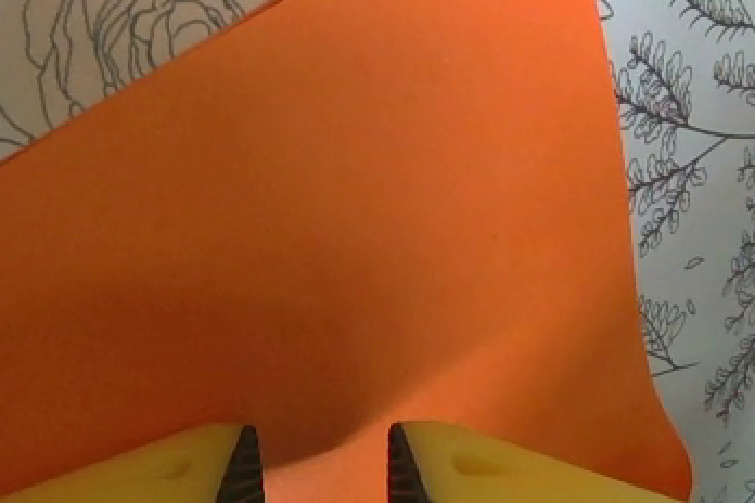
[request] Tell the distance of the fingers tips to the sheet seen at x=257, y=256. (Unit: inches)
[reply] 1.0 inches
